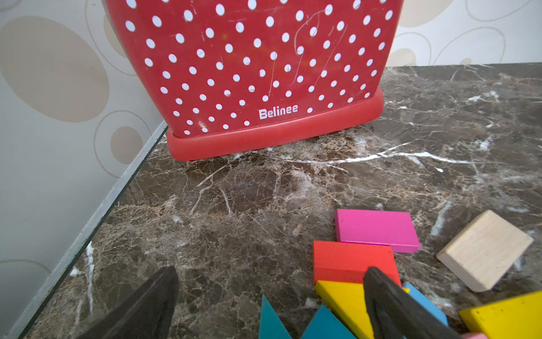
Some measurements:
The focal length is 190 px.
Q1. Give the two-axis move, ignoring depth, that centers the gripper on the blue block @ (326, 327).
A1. right by 0.038m / down by 0.054m

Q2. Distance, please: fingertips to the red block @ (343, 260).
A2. approximately 0.078m

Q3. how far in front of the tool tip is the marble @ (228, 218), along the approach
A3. approximately 0.092m

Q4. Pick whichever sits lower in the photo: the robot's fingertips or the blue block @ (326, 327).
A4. the blue block @ (326, 327)

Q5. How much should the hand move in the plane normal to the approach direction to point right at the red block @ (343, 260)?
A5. right by 0.058m / down by 0.037m

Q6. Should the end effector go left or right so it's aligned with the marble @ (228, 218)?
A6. left

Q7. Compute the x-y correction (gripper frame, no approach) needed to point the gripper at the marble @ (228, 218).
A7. left by 0.041m / down by 0.043m

